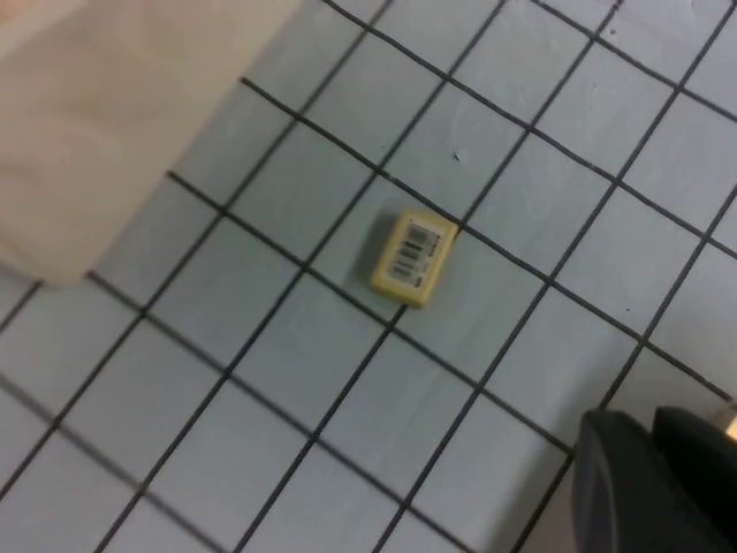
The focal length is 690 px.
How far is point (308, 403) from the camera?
0.27m

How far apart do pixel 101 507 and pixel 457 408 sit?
0.465 feet

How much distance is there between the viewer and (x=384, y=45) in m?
0.30

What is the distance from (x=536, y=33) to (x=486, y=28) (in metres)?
0.02

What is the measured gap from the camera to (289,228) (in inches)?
11.18

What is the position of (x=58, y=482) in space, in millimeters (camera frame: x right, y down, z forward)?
(-118, 76, 272)

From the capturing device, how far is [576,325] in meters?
0.27

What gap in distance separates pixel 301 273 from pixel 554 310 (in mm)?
102

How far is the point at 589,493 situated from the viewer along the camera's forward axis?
10.4 cm

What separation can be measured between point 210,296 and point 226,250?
2.0 centimetres

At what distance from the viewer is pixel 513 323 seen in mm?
274

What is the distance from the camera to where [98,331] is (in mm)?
285

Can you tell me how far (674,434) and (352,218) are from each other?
19.6 cm

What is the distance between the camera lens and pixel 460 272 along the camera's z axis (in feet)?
0.92

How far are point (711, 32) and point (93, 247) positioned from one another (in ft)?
0.91

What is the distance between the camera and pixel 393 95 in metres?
0.30

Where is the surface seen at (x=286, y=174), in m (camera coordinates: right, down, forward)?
(-0.032, -0.046, 0.289)

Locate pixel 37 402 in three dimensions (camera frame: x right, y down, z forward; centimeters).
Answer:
(-12.9, 4.6, 27.8)
